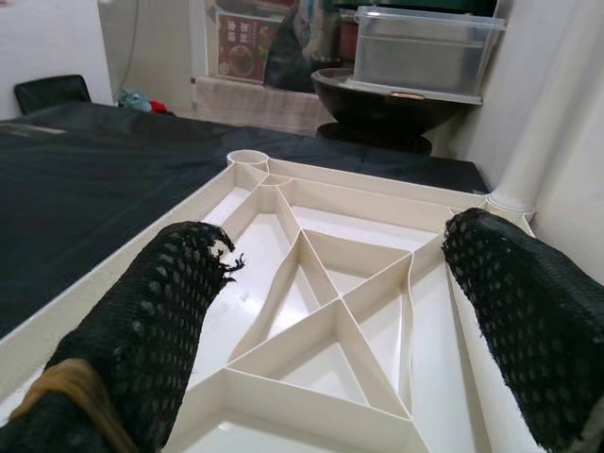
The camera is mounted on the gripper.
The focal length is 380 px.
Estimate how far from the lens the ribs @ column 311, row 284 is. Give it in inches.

Roughly 11.3 in.

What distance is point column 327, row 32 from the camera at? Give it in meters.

Roughly 1.107 m.

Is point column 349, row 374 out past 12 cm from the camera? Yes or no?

Yes.

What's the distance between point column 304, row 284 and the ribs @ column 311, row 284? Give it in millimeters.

Roughly 7 mm.

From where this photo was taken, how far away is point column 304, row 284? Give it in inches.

Roughly 11.5 in.

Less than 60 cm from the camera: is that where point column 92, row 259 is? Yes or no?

Yes.

